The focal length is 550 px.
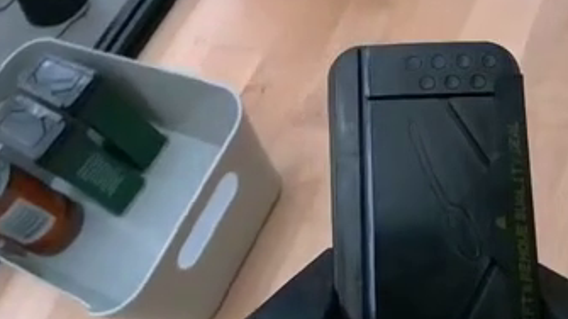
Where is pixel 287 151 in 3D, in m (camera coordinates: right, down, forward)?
(0.004, -0.005, 0.382)

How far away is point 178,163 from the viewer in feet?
1.331

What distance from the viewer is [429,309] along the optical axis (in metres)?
0.075

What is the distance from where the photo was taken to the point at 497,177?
0.078 metres

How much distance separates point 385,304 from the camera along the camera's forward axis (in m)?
0.077

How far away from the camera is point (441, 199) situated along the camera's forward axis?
7.9 cm

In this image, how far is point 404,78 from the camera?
8.4 centimetres

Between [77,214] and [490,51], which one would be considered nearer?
[490,51]

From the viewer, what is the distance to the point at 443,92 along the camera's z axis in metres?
0.082

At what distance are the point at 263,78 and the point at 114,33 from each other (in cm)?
13.9

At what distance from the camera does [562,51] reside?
13.47 inches

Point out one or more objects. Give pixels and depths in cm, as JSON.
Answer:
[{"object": "black lid", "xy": [441, 218], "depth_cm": 7.8}]

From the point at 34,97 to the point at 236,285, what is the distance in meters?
0.169

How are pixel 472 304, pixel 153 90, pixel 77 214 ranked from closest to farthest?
pixel 472 304, pixel 153 90, pixel 77 214

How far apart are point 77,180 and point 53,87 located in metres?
0.058

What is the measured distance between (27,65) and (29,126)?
0.061 meters

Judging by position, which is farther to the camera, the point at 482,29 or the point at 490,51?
the point at 482,29

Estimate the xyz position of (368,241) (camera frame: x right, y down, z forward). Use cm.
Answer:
(1.3, 1.2, 8.0)
